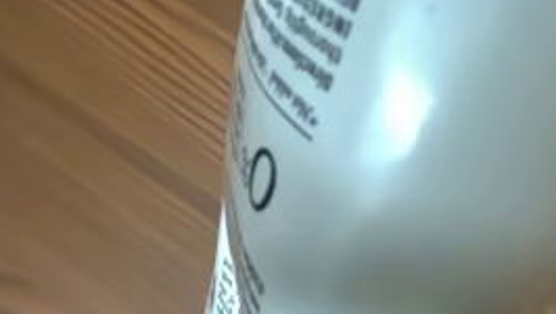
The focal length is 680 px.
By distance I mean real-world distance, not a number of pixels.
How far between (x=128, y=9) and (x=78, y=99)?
53mm

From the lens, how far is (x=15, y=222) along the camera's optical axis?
1.187ft

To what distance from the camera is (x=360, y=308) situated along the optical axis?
7.0cm

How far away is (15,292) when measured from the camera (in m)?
0.360

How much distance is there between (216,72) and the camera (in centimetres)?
33.4

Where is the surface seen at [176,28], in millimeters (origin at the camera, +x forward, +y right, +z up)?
(341, -50, 64)

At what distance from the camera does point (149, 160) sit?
0.341 metres

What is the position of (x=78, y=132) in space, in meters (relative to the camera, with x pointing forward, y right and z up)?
(0.354, -0.102, 0.012)

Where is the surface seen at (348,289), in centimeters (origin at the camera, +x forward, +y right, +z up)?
(7.0, 0.7, -1.4)

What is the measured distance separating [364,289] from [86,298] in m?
0.302

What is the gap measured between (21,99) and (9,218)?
0.207 ft

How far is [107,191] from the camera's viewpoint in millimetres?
347

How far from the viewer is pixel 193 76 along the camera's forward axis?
13.26 inches

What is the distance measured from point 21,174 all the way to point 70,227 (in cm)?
4.0

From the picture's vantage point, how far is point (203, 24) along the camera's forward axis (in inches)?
13.27

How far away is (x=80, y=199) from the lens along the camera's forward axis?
35.1 cm
